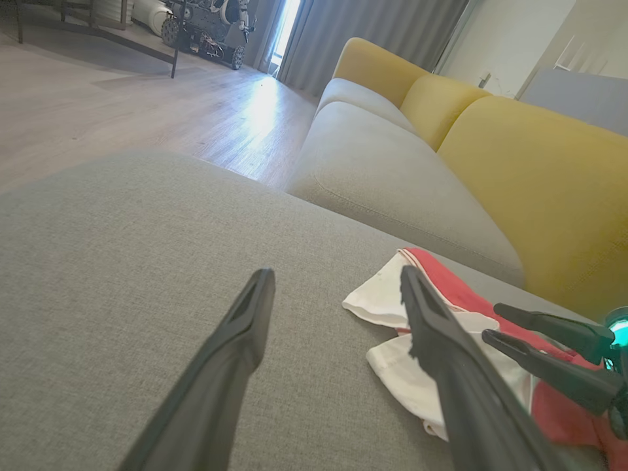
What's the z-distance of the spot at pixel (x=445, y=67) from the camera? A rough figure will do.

297cm.

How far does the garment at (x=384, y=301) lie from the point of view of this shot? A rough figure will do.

28cm.

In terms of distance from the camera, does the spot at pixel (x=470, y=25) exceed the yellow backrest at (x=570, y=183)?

Yes.

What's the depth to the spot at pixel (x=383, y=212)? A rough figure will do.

63cm.

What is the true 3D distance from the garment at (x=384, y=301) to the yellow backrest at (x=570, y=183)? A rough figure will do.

73cm.

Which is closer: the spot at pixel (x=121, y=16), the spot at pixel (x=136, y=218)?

The spot at pixel (x=136, y=218).

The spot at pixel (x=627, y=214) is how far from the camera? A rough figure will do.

57cm.

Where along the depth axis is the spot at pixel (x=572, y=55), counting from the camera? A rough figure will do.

151cm.

